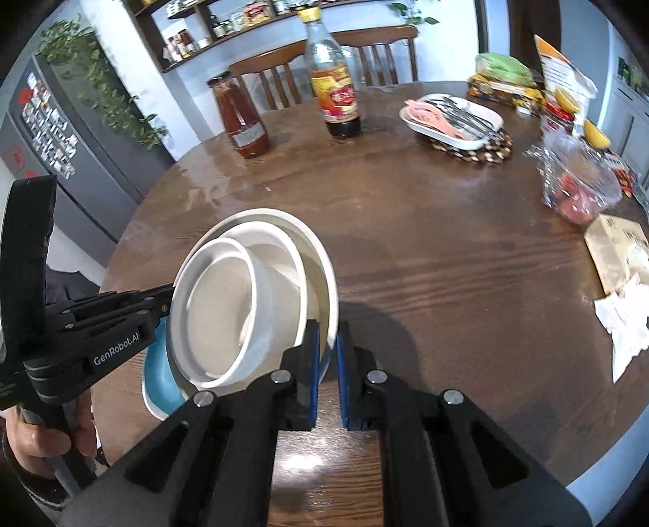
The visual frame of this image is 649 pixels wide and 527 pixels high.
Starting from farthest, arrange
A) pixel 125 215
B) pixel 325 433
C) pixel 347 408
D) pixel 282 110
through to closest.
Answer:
pixel 125 215
pixel 282 110
pixel 325 433
pixel 347 408

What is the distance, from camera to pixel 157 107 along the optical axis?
932 millimetres

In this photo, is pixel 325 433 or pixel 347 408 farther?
pixel 325 433

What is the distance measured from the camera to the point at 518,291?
0.196m

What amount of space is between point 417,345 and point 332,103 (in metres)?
0.364

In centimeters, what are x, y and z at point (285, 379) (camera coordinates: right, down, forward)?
(-1.3, 3.8, 7.7)

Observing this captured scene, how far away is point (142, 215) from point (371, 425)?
2.132ft

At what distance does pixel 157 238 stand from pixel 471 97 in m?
0.758

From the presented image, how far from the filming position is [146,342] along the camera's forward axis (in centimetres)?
10.2

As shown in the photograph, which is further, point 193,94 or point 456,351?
point 193,94

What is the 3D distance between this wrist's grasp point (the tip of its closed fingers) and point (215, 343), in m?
0.082

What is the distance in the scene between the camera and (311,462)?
0.167 metres

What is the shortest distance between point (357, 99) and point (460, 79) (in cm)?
115.9

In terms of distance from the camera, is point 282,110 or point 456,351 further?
point 282,110

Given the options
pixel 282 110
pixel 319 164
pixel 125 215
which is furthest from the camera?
pixel 125 215

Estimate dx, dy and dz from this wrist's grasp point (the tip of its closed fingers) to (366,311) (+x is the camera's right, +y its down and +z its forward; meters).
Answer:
(0.037, 0.007, 0.103)

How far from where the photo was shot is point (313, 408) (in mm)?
69

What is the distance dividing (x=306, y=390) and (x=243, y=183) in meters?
0.406

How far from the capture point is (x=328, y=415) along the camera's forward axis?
18.9 cm

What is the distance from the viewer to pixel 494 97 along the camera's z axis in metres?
0.374

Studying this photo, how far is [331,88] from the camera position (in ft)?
1.033

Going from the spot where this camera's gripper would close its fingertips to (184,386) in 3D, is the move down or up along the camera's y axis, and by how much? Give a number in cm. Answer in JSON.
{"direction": "down", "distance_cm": 4.7}

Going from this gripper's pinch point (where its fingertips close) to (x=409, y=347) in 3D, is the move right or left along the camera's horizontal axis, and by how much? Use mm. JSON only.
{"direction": "right", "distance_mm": 73}

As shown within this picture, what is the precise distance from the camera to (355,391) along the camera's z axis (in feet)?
0.246

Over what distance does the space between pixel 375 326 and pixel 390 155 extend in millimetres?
264

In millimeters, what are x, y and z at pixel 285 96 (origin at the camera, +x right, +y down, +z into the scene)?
(-203, -849, 1033)

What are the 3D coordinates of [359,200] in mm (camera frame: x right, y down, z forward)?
(43, -84, 311)
